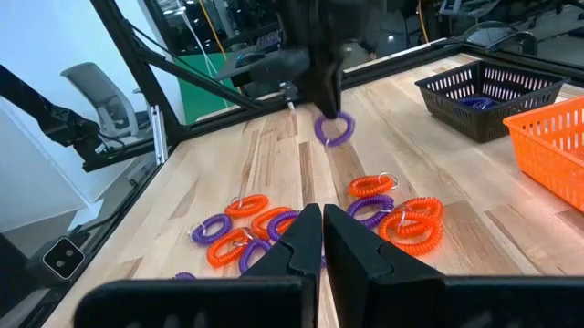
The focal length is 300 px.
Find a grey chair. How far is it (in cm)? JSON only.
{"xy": [100, 100], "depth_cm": 265.9}
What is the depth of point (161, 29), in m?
2.473
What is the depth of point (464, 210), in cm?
28.8
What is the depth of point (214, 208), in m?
0.436
